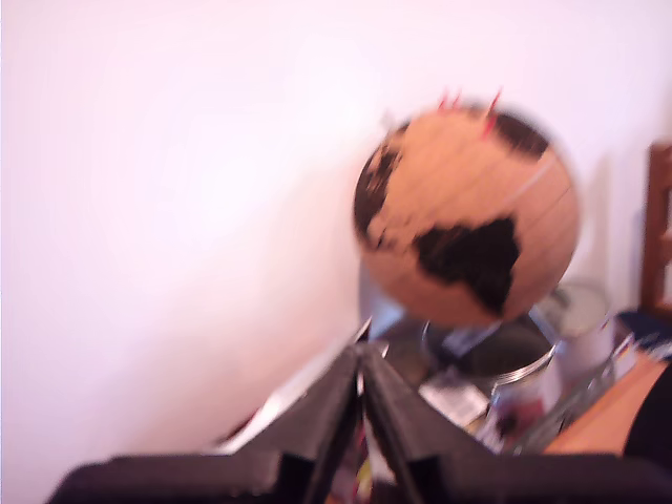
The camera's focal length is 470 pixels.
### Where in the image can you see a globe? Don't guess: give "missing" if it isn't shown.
[467, 215]

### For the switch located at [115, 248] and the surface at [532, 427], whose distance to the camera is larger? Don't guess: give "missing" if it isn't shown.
missing

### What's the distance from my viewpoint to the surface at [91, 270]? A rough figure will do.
52 cm

